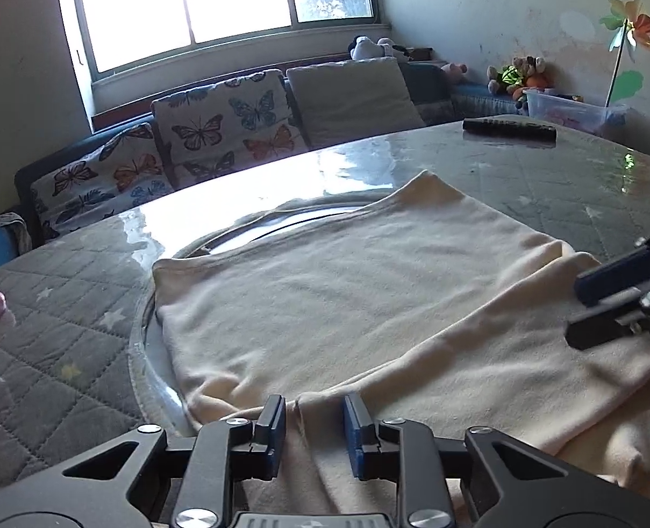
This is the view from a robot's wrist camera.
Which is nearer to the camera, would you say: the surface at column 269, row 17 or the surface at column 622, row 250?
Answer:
surface at column 622, row 250
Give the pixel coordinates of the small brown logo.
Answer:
not in frame
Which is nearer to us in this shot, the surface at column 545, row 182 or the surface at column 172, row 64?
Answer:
surface at column 545, row 182
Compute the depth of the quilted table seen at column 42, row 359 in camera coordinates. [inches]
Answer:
9.8
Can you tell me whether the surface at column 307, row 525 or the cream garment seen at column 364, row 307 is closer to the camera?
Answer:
surface at column 307, row 525
